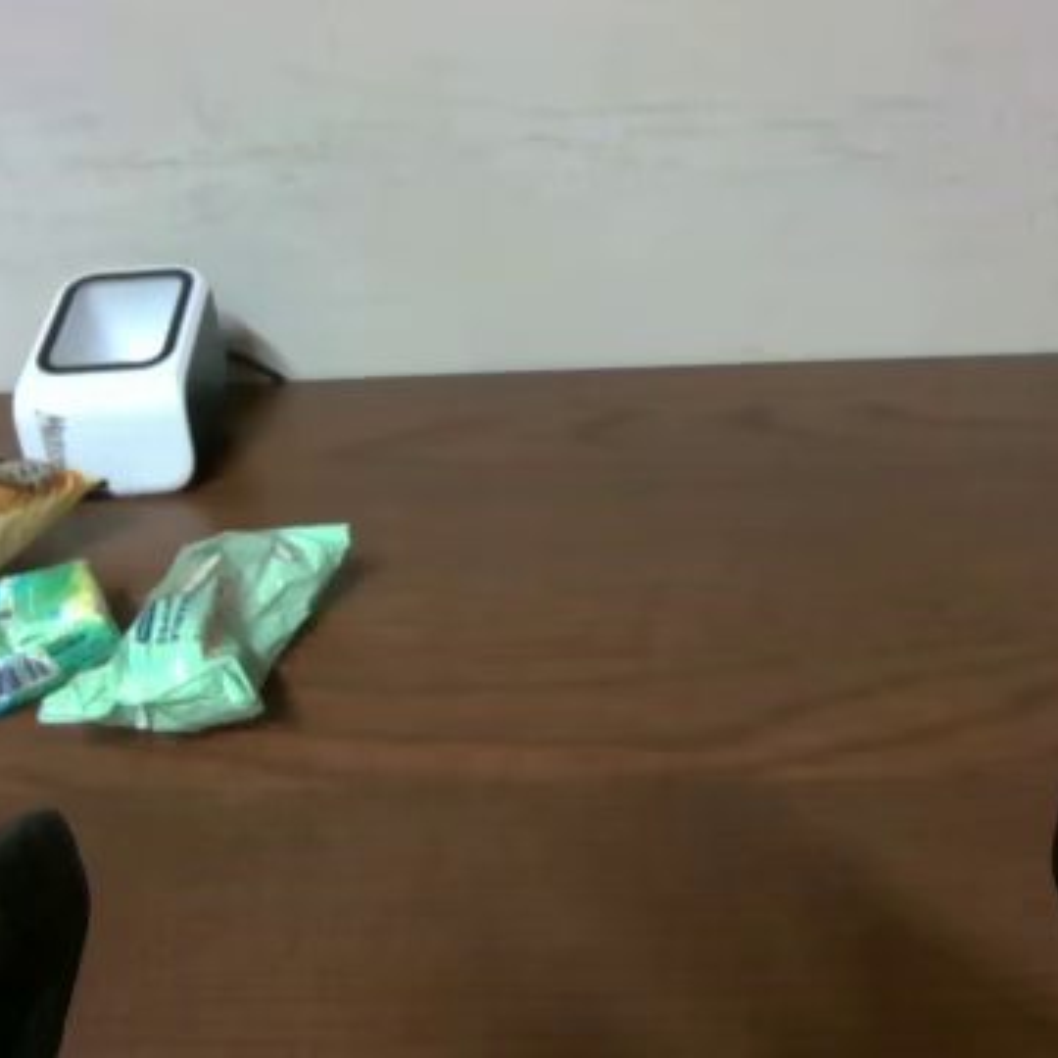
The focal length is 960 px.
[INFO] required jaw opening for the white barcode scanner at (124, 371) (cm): 10.3
